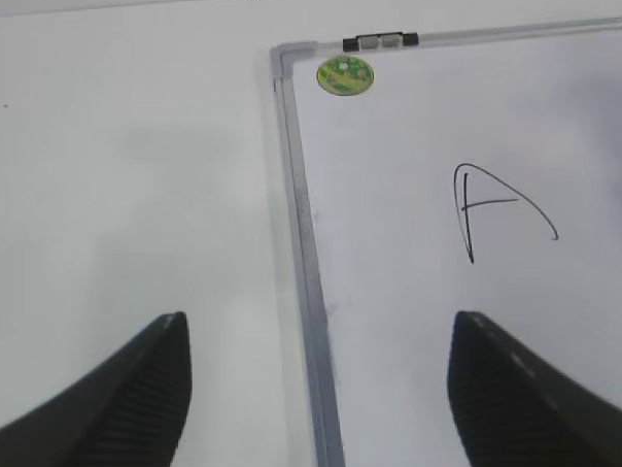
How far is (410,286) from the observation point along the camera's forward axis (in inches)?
14.09

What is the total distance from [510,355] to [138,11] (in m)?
0.527

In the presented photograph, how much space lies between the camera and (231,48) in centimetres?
48.2

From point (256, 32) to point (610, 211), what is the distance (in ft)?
1.147

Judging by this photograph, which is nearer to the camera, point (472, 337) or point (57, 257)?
point (472, 337)

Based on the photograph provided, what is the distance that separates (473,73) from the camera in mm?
461

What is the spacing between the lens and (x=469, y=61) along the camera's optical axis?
18.49 inches

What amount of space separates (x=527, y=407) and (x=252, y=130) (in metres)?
0.377

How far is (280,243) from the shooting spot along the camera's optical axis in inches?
14.81

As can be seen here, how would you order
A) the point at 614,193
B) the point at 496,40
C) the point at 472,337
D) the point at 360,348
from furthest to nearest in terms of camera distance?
the point at 496,40 → the point at 614,193 → the point at 360,348 → the point at 472,337

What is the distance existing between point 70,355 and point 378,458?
8.10 inches

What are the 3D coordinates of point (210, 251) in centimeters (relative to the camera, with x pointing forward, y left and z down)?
(37.4, 7.4, 1.3)

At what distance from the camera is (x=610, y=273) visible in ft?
1.188

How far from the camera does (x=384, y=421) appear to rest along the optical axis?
0.314 metres

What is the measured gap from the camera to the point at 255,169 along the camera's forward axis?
0.410 metres

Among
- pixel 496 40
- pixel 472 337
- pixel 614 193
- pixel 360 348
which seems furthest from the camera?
pixel 496 40

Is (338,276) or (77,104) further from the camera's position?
(77,104)

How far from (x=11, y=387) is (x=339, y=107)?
319 millimetres

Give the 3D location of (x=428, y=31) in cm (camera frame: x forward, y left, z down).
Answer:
(49.1, -11.5, -19.7)

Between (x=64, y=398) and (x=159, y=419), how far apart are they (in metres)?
0.023

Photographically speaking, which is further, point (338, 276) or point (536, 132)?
point (536, 132)

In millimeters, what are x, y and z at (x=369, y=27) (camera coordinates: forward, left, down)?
(495, -57, -203)

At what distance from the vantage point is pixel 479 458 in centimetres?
10.4
